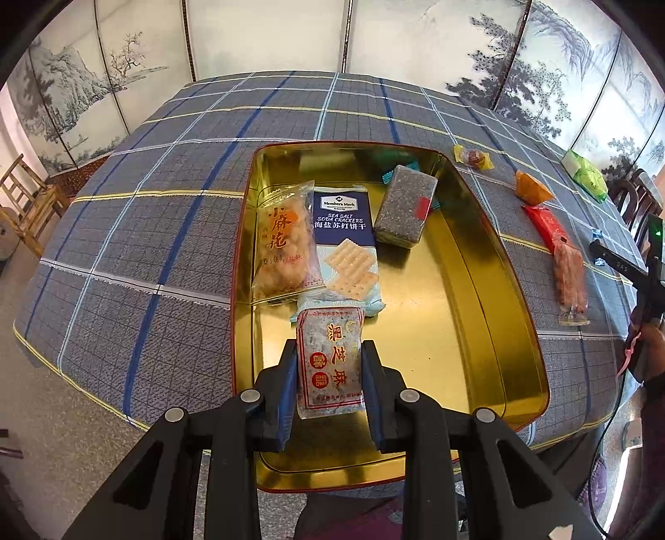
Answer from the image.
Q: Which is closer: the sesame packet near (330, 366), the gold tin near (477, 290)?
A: That's the sesame packet.
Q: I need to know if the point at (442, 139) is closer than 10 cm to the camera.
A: No.
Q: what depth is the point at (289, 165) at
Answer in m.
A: 0.207 m, roughly.
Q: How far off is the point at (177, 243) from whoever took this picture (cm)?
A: It's 19.2 cm away.
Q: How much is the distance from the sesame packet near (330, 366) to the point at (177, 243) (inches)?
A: ~6.7 in
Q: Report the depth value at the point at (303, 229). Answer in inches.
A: About 6.4 in from the camera.
